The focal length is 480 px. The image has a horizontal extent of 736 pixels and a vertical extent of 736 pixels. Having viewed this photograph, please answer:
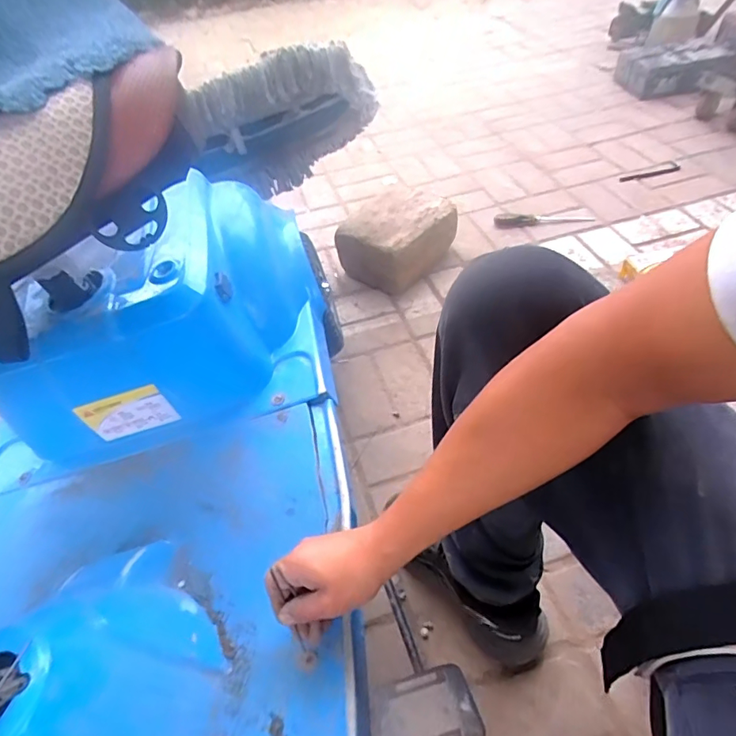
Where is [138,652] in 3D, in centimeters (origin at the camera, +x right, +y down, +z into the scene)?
(-19.1, 23.6, 40.1)

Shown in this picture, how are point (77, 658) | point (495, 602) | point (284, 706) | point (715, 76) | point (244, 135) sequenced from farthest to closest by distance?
point (715, 76) → point (244, 135) → point (495, 602) → point (284, 706) → point (77, 658)

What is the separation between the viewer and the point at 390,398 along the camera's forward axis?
0.917 meters

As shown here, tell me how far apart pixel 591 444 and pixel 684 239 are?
1005mm

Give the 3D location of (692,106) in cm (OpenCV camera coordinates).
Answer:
(98.8, -79.7, 147.5)

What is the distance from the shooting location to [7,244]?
321 mm

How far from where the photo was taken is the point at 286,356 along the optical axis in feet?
2.222

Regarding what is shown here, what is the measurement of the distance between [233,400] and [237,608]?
9.77 inches

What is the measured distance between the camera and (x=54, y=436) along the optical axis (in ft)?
2.047

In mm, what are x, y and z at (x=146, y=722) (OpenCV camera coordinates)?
(-174, 278, 379)

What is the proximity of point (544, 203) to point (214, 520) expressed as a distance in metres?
1.103

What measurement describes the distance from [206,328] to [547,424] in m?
0.435

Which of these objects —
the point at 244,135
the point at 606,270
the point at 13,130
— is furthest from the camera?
the point at 606,270

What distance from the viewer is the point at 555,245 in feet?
3.726

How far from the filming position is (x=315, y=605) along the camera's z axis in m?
0.404

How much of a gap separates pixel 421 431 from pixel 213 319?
1.381ft

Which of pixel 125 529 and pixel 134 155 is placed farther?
pixel 125 529

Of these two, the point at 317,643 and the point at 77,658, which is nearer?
the point at 77,658

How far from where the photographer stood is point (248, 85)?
0.814m

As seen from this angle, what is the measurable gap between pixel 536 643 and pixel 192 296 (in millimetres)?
602

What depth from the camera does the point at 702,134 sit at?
1390mm

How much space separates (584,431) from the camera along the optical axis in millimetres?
322

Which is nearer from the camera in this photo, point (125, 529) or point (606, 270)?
point (125, 529)
